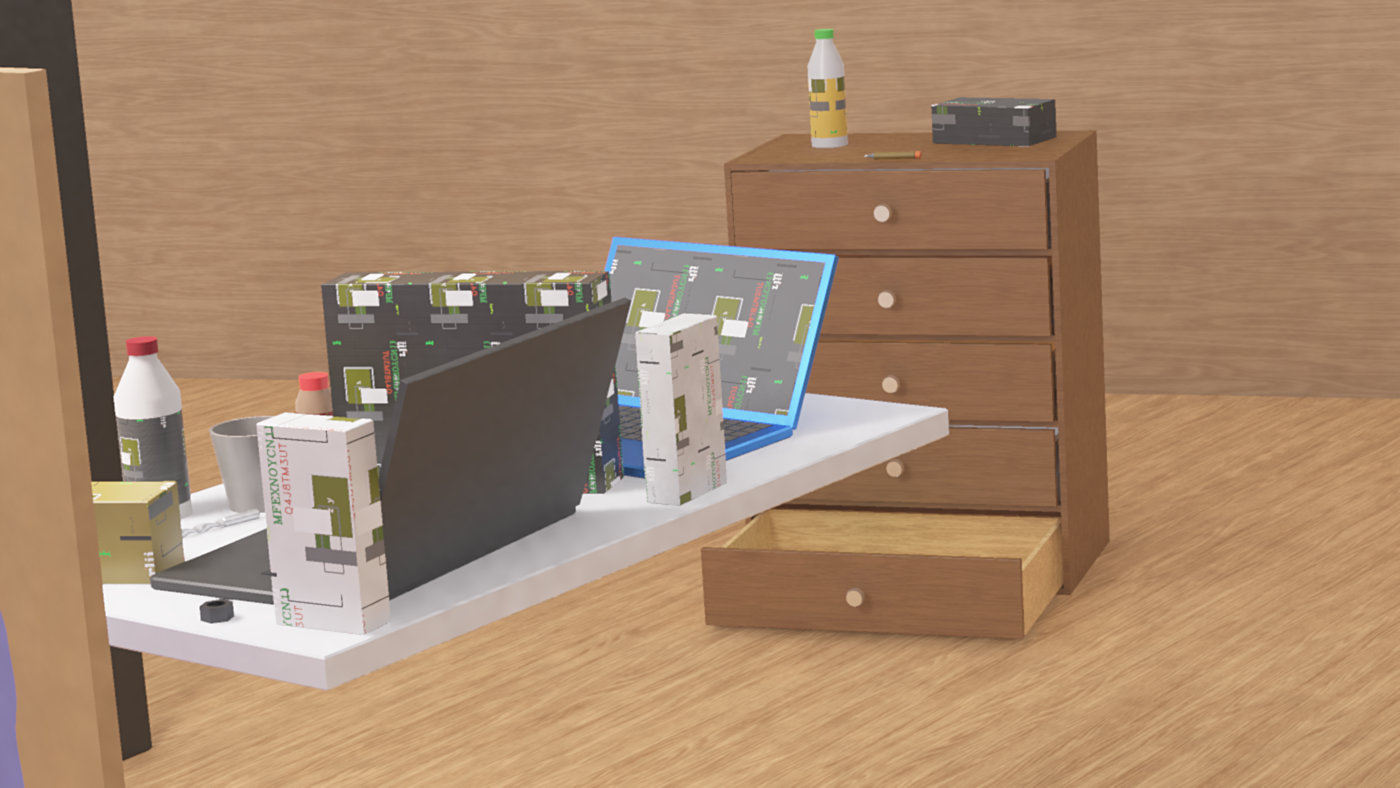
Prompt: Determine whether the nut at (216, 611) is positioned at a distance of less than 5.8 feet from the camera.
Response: no

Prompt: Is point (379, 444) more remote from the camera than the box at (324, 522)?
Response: yes

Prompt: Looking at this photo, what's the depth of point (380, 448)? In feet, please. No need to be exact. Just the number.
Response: 10

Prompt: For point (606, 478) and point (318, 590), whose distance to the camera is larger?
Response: point (606, 478)

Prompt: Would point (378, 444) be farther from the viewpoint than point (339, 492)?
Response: yes

